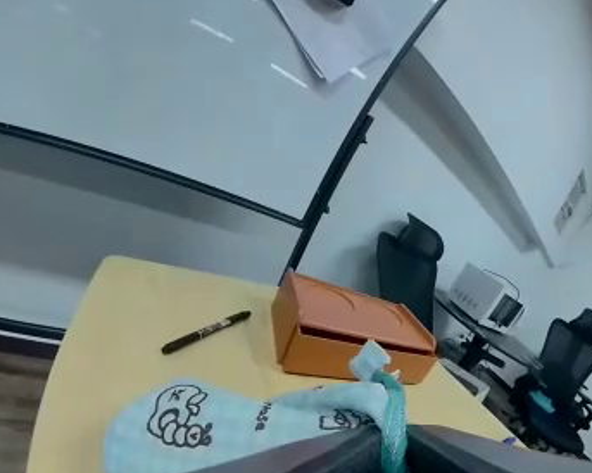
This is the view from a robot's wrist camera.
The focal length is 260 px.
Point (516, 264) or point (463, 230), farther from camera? Point (516, 264)
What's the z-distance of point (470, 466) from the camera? 4.5 centimeters
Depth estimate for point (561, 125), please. 104.6 centimeters
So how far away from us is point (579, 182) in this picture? 136.9 centimeters
